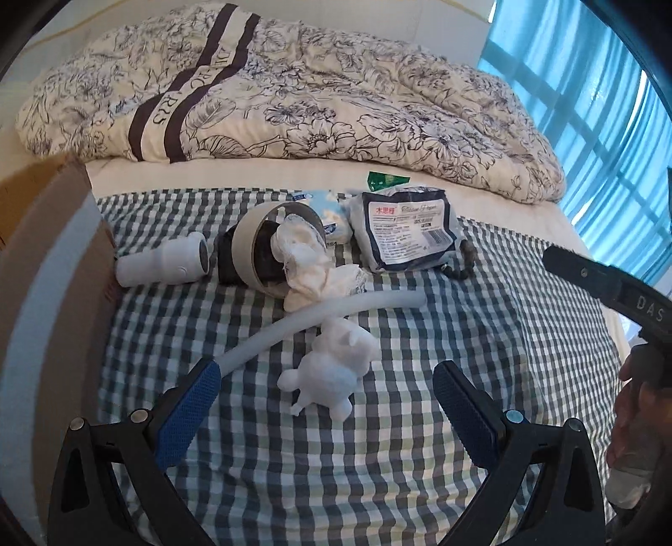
[request] Is the surface at 279,473 nearer to the camera than the surface at 396,195, or the other way round?
[reply] The surface at 279,473.
[request] Does the surface at 548,285 appear closer to the camera than the surface at 448,473 in this picture? (Y/N)
[reply] N.
[request] What's the depth to the surface at 338,250? A rough figure will do.
[reply] About 274 millimeters.
[request] camera to the surface at 531,344 distance pls
A rough figure will do.
[reply] About 233 millimeters.
[request] What's the distance from my viewpoint to the surface at 275,203? A rough figure will do.
[reply] About 189 millimeters.
[request] What's the spatial distance between the surface at 279,473 and the surface at 396,195? A rough figure will do.
[reply] About 272 millimeters.
[request] Measure the straight-line distance from the surface at 448,473 to the surface at 531,344. A rough figure will do.
[reply] About 187 millimeters.
